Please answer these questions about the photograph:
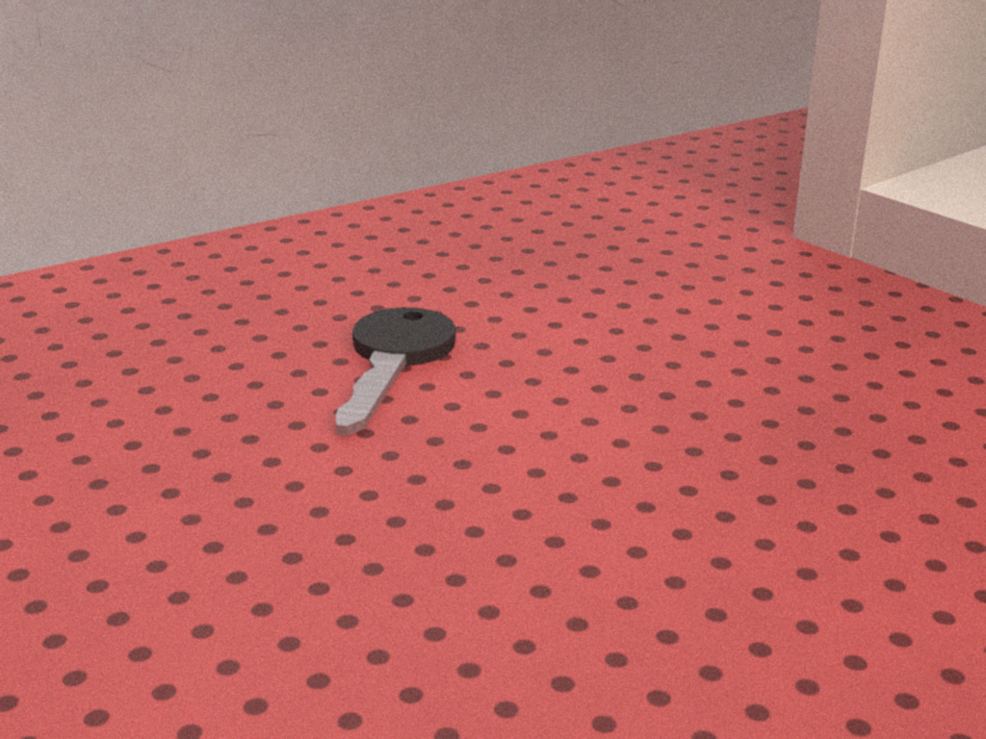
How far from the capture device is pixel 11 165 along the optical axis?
471 millimetres

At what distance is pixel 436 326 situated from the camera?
248 millimetres

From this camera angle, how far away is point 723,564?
0.611ft

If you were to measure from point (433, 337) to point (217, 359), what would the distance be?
4.0 cm

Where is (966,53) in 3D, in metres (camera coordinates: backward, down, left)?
(-0.287, -0.069, -0.104)

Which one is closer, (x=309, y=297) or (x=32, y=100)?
(x=309, y=297)

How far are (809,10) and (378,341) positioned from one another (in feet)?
1.60

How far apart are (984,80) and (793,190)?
5.1cm

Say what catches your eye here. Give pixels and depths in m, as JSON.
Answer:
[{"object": "key", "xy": [389, 355], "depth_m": 0.238}]

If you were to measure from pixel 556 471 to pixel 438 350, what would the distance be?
43 mm

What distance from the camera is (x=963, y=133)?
299 mm

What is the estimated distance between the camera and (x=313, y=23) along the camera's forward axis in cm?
51.4

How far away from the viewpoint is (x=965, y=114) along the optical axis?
0.30m

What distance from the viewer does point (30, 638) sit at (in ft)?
0.56

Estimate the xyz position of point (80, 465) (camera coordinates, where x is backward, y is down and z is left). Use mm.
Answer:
(-209, 15, 66)

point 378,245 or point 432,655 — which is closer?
point 432,655

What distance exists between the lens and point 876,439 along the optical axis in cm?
21.8

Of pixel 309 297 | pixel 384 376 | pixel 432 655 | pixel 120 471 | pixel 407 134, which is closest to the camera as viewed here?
pixel 432 655
